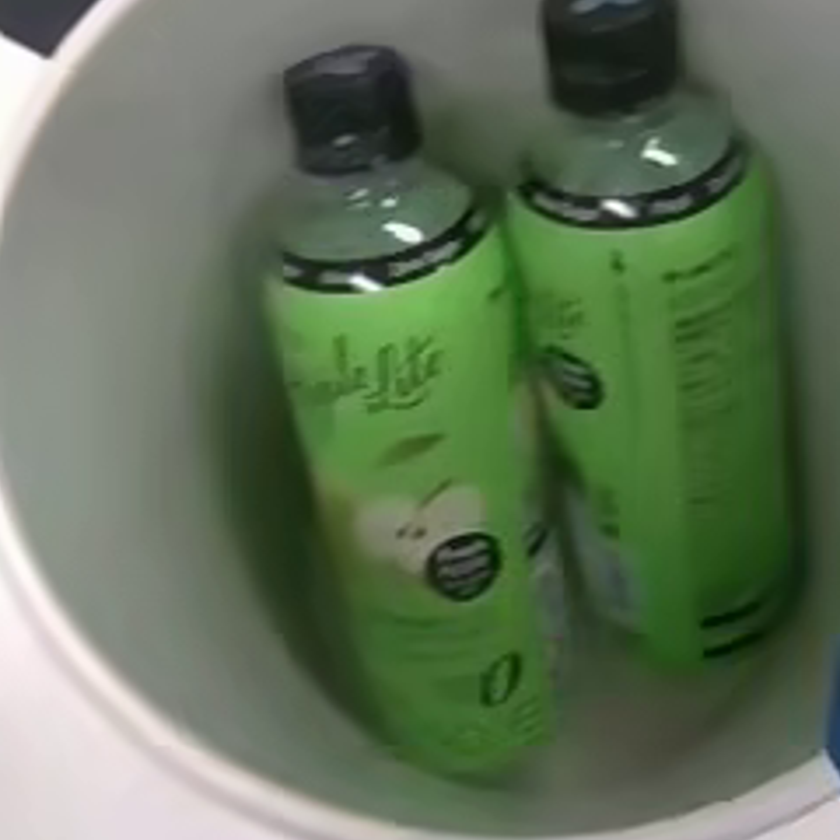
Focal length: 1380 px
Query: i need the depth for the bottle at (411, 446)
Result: 0.340 m
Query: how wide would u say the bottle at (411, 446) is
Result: 0.062 m
